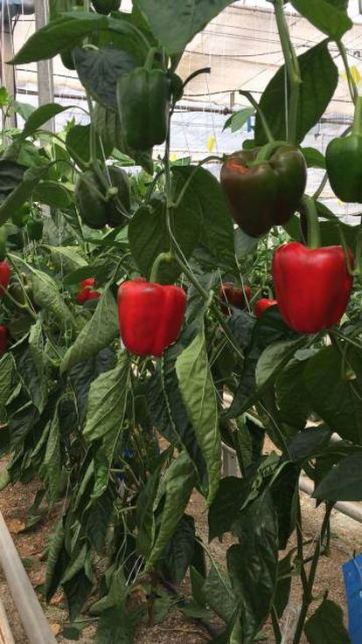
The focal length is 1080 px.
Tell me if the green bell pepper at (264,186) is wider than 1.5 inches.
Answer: Yes.
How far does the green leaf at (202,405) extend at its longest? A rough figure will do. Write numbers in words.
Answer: Seven inches.
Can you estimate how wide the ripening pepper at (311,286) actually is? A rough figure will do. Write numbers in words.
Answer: Three inches.
